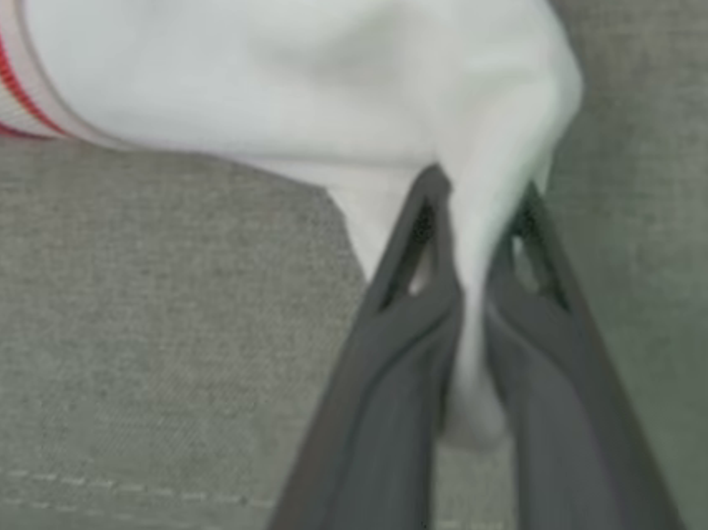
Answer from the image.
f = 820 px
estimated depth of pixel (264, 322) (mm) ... 143
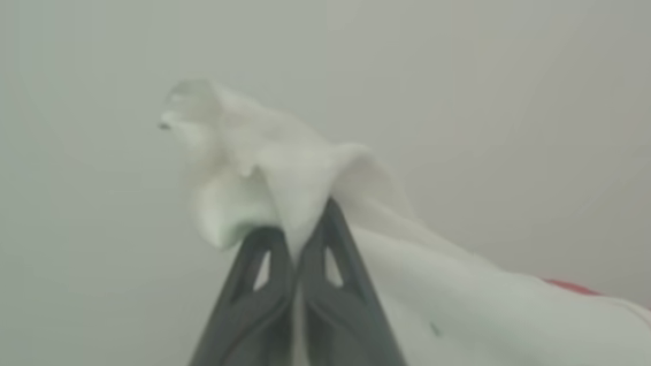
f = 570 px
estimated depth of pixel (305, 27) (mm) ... 415
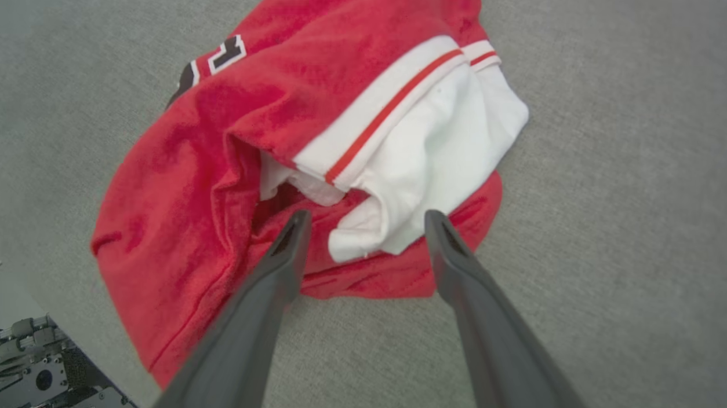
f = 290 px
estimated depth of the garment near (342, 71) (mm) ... 108
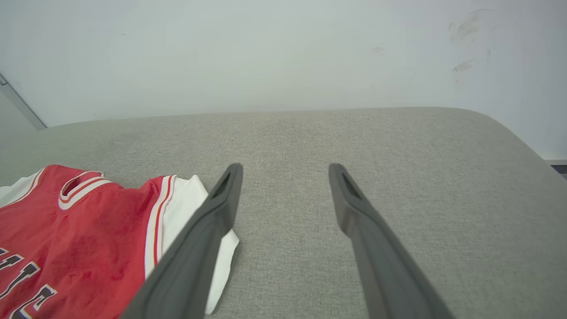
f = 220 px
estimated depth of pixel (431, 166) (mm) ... 283
